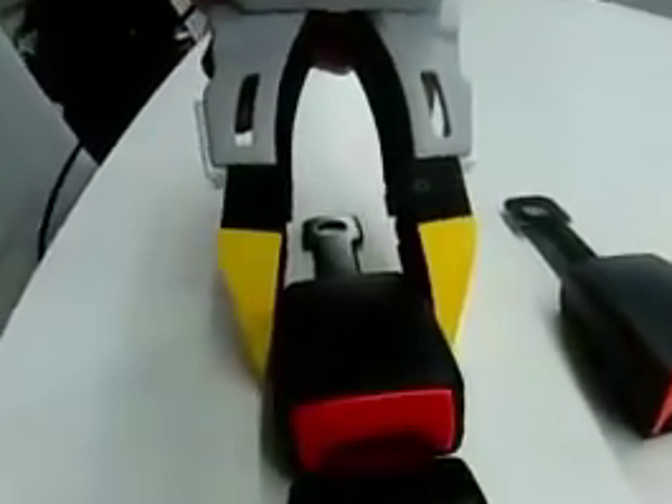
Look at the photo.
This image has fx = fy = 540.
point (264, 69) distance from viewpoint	7.0 inches.
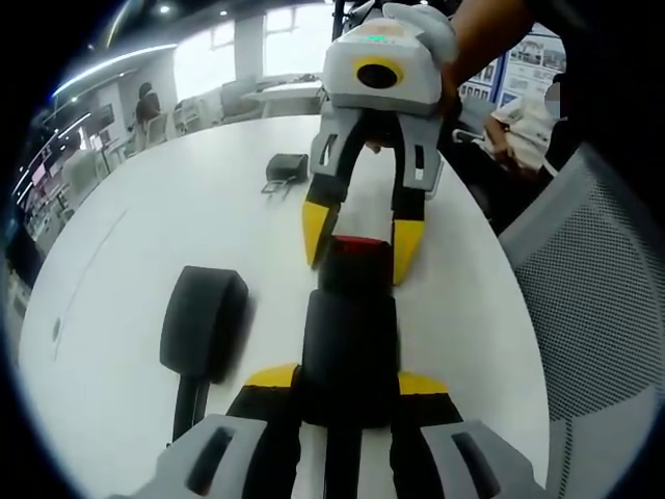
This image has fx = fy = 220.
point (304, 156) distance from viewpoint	9.9 inches.
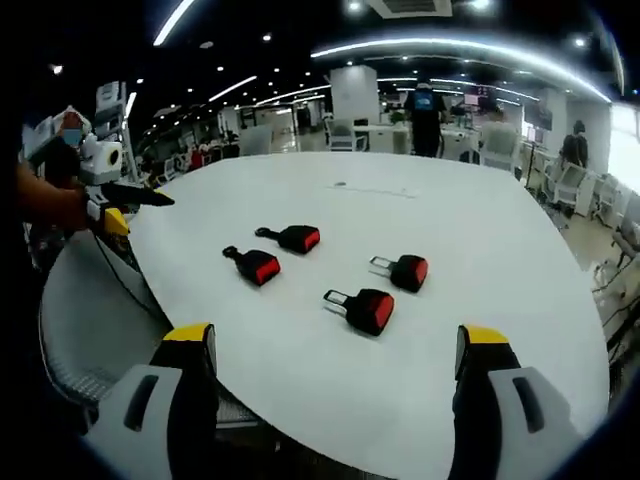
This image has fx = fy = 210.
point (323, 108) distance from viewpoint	202.1 inches.
